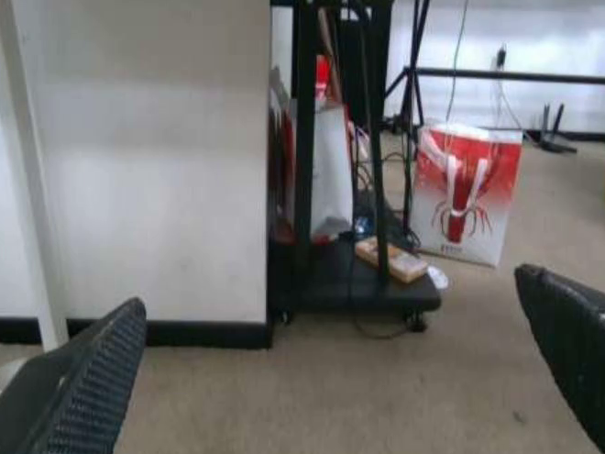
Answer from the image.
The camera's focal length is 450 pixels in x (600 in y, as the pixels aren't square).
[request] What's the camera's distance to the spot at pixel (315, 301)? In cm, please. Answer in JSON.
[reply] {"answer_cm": 104.4}
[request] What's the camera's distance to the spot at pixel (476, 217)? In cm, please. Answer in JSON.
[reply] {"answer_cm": 138.6}
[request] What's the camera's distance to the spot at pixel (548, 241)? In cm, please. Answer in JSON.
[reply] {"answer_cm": 161.7}
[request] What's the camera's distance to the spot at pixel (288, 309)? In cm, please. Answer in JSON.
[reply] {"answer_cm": 105.8}
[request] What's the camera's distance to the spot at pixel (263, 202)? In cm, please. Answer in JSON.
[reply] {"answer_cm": 91.3}
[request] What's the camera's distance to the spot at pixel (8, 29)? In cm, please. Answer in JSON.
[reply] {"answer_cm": 72.1}
